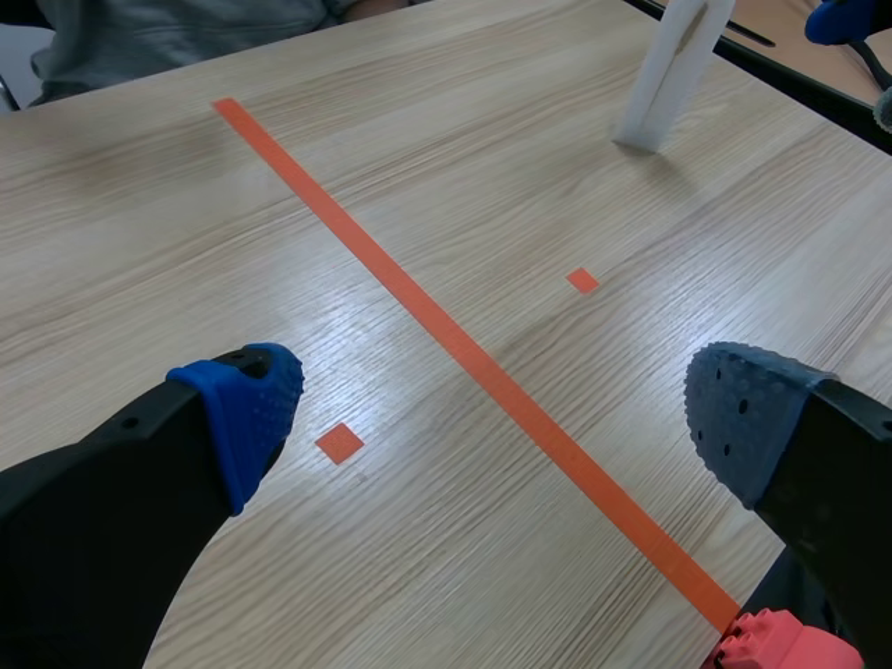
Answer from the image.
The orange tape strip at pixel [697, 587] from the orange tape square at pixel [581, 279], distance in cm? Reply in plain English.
The segment joining the orange tape strip at pixel [697, 587] and the orange tape square at pixel [581, 279] has a length of 21.7cm.
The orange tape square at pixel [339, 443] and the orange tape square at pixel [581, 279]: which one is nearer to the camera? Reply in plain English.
Comparing the orange tape square at pixel [339, 443] with the orange tape square at pixel [581, 279], the nearer to the camera is the orange tape square at pixel [339, 443].
